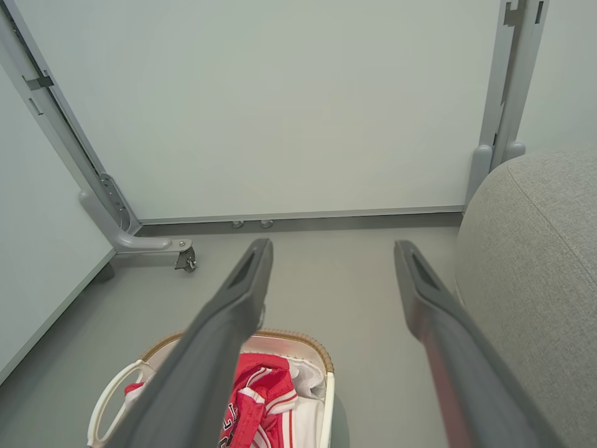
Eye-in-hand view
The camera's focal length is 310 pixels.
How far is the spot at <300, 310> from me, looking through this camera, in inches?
26 in
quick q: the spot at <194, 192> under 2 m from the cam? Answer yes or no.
Yes
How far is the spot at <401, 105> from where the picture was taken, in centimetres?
63 cm
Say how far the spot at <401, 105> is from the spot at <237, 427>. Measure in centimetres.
63 cm
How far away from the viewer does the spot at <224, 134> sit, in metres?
0.74 m
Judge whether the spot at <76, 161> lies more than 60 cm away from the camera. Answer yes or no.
Yes
